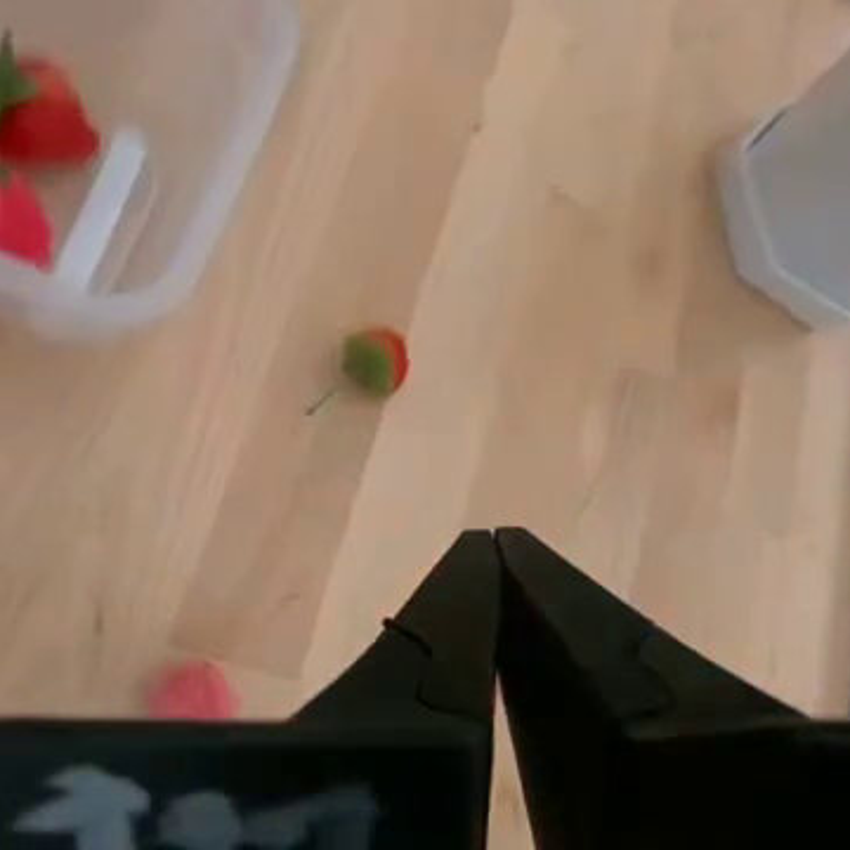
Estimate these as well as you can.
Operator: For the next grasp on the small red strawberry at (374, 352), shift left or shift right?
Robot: left
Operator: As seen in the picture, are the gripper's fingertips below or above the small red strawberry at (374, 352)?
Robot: below
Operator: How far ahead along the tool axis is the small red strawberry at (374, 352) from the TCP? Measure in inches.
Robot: 7.6 in
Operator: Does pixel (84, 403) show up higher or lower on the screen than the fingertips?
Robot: higher
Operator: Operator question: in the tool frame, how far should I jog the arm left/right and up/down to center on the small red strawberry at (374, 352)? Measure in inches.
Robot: 1.1 in left, then 0.8 in down
